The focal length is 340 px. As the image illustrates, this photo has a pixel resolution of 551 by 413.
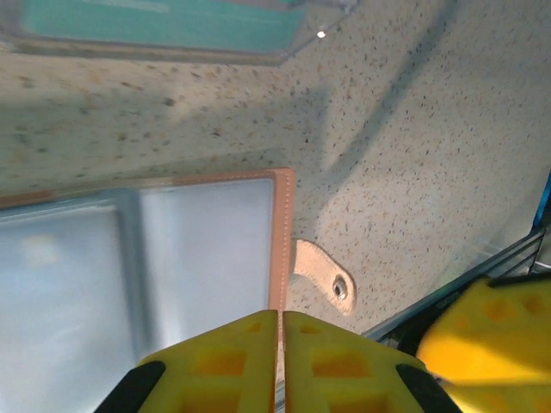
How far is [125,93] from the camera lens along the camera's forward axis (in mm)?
122

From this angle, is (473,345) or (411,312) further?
(411,312)

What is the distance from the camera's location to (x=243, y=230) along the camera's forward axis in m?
0.16

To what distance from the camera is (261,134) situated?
0.16 m

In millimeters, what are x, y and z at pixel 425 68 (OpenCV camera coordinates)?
(102, -93, 226)

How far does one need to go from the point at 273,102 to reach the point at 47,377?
0.484 feet

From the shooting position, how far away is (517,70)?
311 millimetres

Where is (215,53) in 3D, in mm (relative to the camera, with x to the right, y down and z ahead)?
(-25, -62, 137)

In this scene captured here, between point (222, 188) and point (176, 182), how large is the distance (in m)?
0.02

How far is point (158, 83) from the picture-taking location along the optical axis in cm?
12.8

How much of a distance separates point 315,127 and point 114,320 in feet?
0.44

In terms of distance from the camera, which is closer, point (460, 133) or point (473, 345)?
point (473, 345)

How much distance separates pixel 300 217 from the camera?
197 millimetres

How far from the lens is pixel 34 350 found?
0.12 m

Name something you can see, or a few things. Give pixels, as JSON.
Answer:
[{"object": "clear box", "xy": [258, 57]}]

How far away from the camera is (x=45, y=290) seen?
11.5 cm

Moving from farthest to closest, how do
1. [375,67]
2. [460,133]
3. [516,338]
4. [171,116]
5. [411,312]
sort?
[411,312], [460,133], [375,67], [171,116], [516,338]

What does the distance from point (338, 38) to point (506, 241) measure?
415 millimetres
